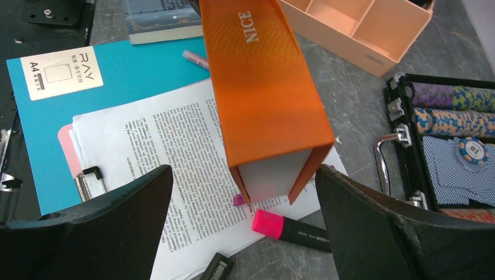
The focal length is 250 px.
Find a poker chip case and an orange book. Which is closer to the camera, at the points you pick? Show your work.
Poker chip case: at (441, 108), depth ≈ 38.0 cm
Orange book: at (279, 139), depth ≈ 9.5 cm
Compare the depths: 9.5 < 38.0
Answer: orange book
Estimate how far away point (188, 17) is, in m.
0.349
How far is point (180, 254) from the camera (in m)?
0.278
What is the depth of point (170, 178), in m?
0.144
